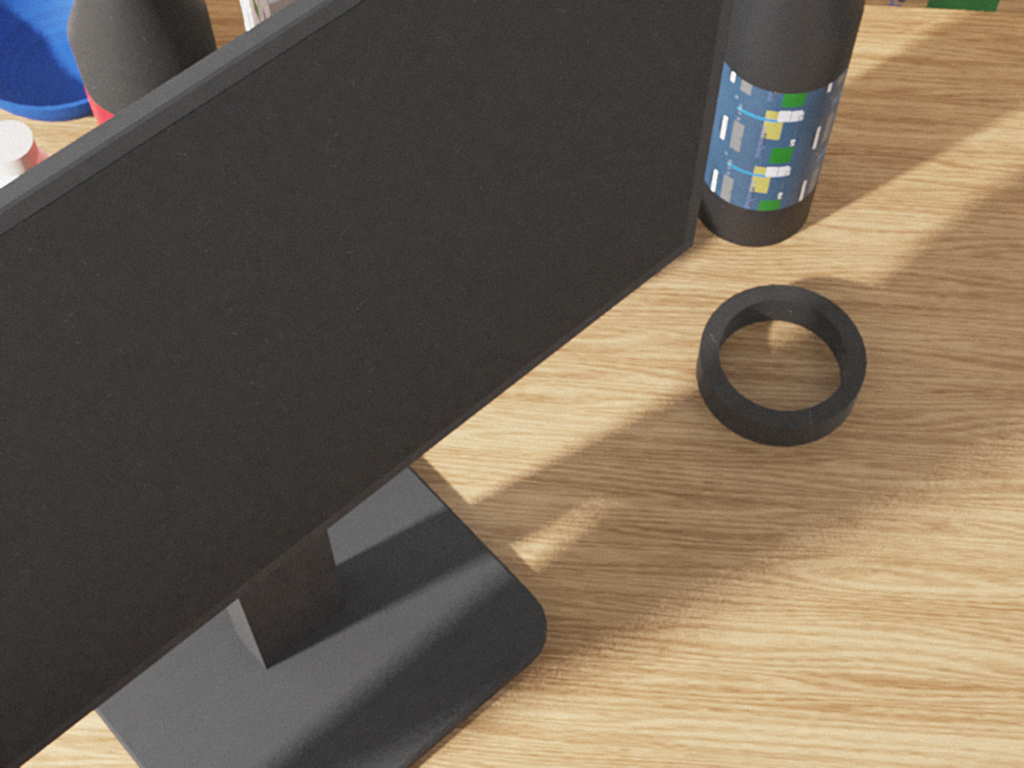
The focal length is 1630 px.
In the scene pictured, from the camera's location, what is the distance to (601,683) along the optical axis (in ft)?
2.907

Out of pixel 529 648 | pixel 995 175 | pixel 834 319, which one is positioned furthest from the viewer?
pixel 995 175

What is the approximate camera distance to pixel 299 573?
2.694 ft

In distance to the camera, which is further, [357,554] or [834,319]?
[834,319]

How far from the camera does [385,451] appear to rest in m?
0.767

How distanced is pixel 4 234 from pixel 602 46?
0.268 m

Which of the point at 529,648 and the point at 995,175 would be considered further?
the point at 995,175

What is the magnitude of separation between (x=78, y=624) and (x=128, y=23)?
0.331m

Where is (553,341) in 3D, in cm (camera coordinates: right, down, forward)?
(2.1, -2.1, 81.8)

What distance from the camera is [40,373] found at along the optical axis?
0.533m

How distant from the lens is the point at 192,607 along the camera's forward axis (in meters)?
0.736

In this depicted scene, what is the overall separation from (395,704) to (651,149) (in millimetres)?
331

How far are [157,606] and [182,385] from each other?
5.94 inches

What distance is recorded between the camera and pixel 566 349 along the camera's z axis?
3.247 ft

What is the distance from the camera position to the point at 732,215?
1.003 m

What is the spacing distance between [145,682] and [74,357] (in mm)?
381

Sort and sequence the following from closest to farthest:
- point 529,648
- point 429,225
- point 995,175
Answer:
point 429,225
point 529,648
point 995,175

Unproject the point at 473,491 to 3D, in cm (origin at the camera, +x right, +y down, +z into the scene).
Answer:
(-2.2, 6.2, 94.3)

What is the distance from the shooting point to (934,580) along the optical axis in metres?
0.915

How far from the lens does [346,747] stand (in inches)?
33.80

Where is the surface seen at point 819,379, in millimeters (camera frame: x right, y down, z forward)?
(185, -3, 979)

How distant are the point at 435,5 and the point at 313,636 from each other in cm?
44.1
